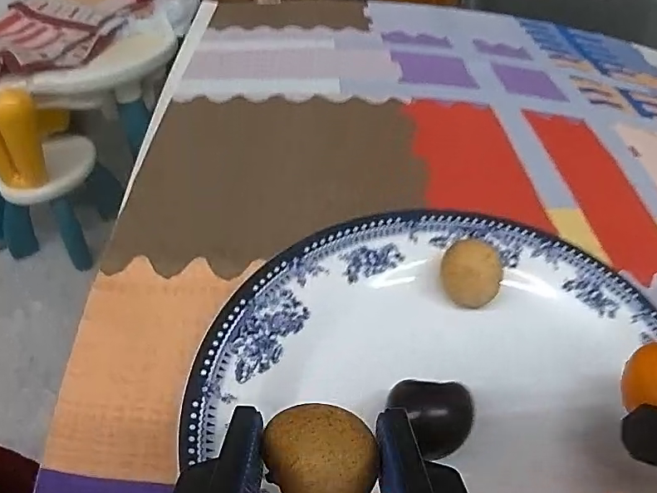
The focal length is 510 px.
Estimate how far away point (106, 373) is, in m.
0.188
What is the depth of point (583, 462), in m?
0.168
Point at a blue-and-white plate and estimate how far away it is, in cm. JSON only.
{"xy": [350, 311], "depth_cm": 21.0}
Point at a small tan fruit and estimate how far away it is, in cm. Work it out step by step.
Location: (470, 266)
Opposite edges: (471, 239), (471, 308)
Size in pixels = 308 − 239 = 69 px
True size ≈ 2.9 cm
Depth = focal length × true size ÷ size in pixels = 510 × 2.9 ÷ 69 = 21.4 cm
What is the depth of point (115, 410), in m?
0.178
